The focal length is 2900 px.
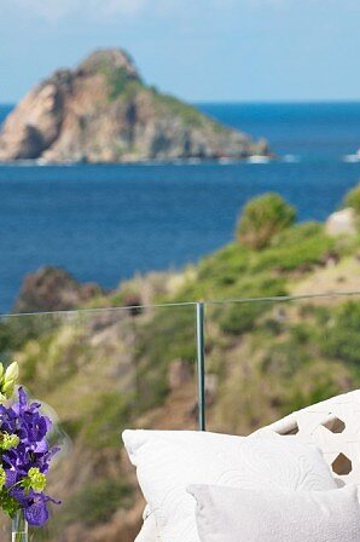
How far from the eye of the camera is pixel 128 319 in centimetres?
766

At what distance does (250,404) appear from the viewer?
8078 mm

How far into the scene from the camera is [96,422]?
7491 mm

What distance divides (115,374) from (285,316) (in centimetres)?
83

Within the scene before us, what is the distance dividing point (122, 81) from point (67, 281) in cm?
443

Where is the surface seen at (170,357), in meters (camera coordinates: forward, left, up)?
(7.73, 0.02, -0.23)

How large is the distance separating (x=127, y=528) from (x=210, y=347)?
644 millimetres

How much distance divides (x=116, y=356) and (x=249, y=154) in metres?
52.7

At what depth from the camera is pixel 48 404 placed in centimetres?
736

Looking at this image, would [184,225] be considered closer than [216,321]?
No

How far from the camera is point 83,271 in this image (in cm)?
5621

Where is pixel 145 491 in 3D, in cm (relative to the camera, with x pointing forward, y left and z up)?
(689, 8, -52)

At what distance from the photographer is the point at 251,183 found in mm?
60515

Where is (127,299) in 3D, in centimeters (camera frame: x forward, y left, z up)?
(4893, 88, -48)

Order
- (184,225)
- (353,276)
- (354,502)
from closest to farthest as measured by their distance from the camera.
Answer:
(354,502) → (353,276) → (184,225)

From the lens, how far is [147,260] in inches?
2191

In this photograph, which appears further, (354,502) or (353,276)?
(353,276)

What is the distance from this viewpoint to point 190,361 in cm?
777

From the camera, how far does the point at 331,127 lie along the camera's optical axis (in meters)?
54.2

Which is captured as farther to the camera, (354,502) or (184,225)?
(184,225)

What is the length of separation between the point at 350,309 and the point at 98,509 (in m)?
1.42

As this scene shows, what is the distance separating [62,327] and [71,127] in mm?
49441

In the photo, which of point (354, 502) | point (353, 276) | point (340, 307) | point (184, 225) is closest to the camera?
point (354, 502)
